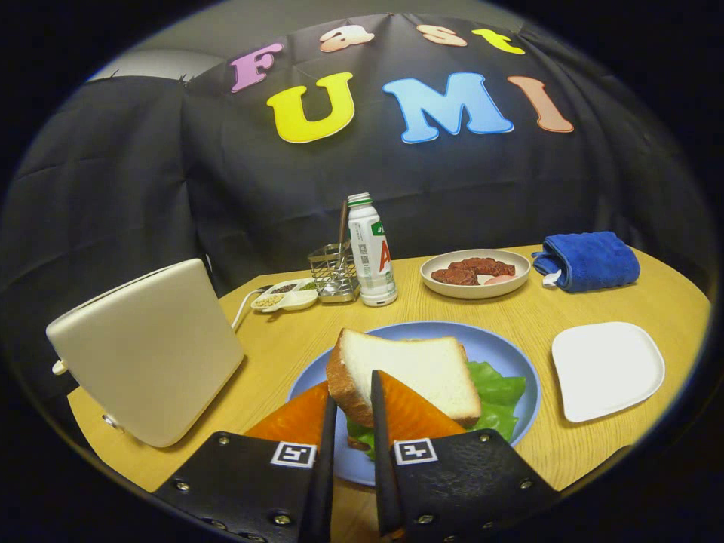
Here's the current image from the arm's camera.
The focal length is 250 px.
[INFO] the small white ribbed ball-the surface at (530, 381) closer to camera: no small white ribbed ball in this image
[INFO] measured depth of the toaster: 16.1 centimeters
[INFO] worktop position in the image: (541, 317)
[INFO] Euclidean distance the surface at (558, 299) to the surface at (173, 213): 122.6 centimeters
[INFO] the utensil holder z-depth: 48.8 centimeters
